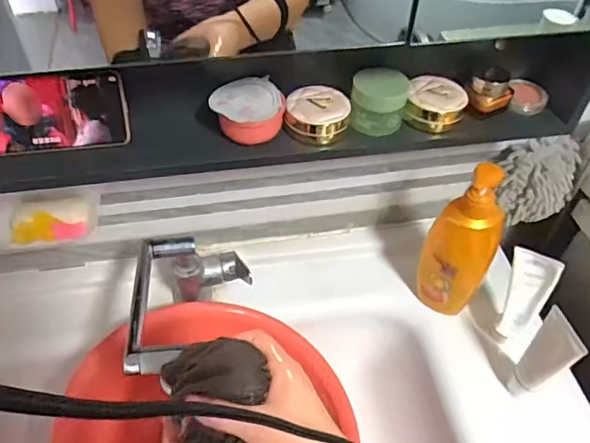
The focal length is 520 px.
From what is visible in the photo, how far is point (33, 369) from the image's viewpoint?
0.69 m

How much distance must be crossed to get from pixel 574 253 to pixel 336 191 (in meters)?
0.37

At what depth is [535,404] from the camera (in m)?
0.68

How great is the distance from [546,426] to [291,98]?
1.718ft

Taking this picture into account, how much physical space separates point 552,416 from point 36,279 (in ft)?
2.42

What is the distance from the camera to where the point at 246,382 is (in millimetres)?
370

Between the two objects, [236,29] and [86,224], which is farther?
[236,29]

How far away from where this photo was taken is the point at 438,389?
0.71 metres

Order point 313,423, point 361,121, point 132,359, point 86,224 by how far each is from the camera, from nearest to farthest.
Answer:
point 313,423
point 132,359
point 361,121
point 86,224

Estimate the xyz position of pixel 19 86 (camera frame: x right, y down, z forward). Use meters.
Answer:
(-0.283, -0.138, 0.531)

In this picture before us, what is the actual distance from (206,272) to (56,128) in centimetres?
26.6

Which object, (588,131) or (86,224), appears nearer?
(86,224)

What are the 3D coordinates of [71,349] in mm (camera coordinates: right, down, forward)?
(-310, 177, 718)

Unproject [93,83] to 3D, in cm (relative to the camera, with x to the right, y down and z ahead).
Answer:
(-20.8, -14.3, 53.5)

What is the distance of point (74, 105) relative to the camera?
536 millimetres

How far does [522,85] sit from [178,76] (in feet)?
1.33

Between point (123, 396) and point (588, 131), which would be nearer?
point (123, 396)

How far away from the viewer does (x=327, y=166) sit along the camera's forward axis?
2.459 ft

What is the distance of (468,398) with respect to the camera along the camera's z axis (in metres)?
0.69

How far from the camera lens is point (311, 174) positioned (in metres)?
0.75

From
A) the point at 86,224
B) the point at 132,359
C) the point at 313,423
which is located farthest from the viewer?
the point at 86,224

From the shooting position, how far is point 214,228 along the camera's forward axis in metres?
0.77

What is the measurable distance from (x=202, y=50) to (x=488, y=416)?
599mm
